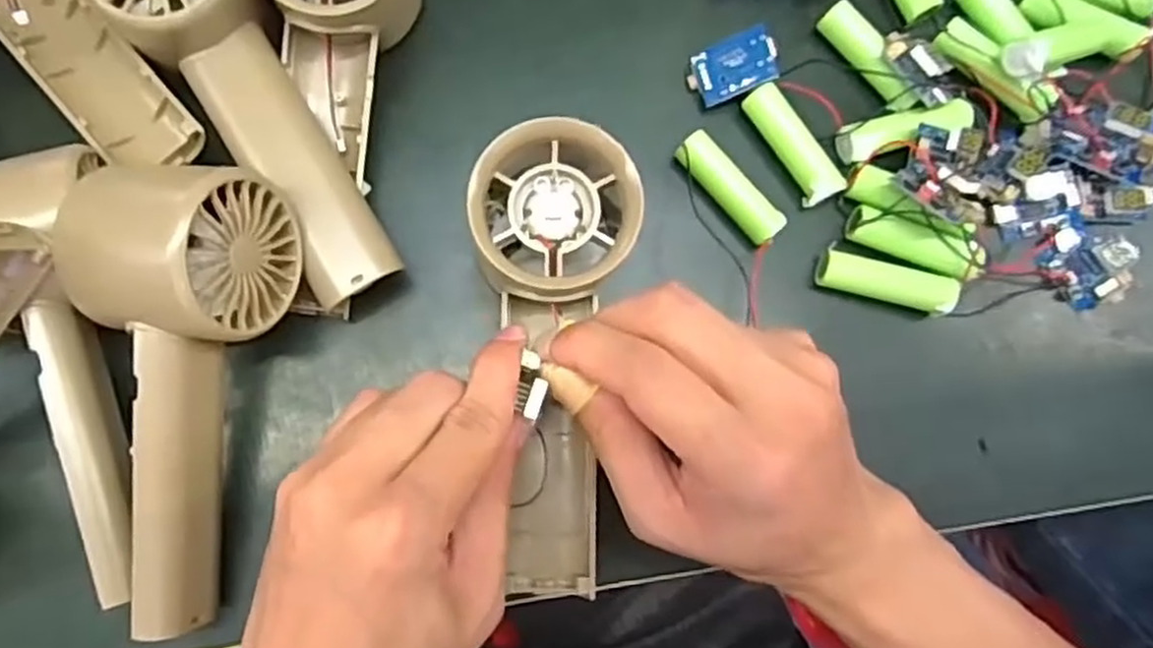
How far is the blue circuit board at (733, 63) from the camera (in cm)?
30.5
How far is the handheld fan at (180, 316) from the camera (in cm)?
25.7
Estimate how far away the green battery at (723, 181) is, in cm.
30.5
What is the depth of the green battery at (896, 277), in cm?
30.1
